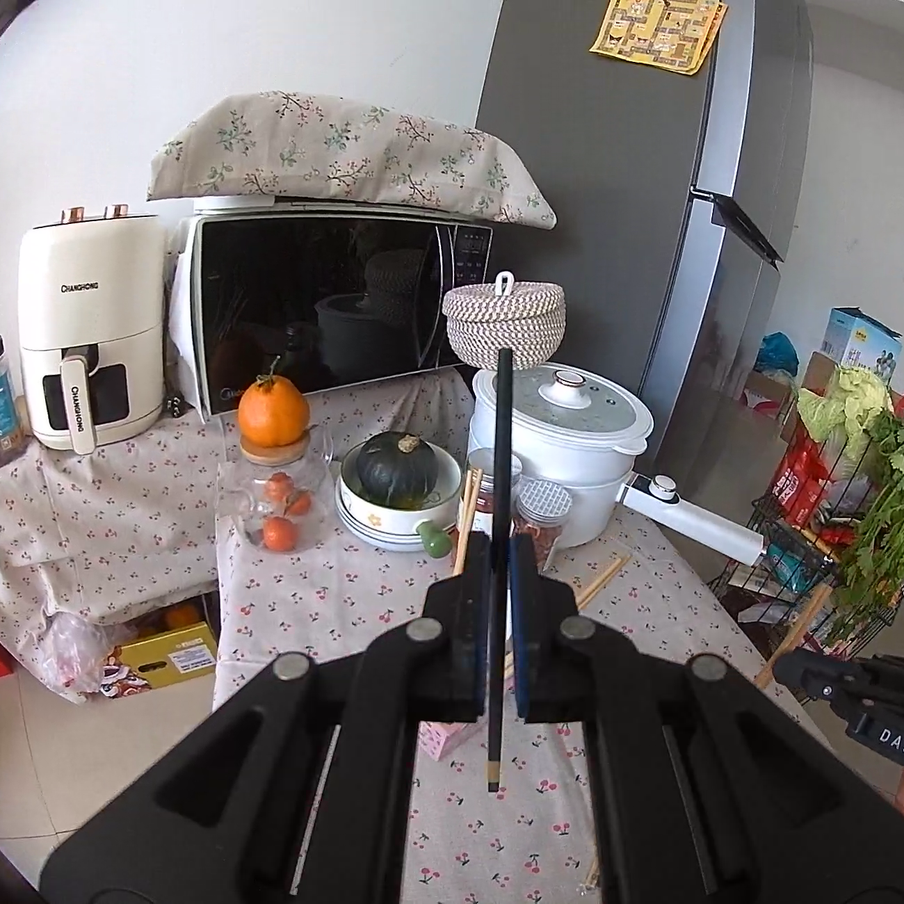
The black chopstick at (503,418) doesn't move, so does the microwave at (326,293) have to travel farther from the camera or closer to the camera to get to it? closer
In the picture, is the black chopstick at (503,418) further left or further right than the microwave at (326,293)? right
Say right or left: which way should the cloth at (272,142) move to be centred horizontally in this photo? right
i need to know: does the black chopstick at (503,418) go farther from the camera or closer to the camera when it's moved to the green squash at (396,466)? farther
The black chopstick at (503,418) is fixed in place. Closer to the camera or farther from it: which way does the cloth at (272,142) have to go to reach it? closer
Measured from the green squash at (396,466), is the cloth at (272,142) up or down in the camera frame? up
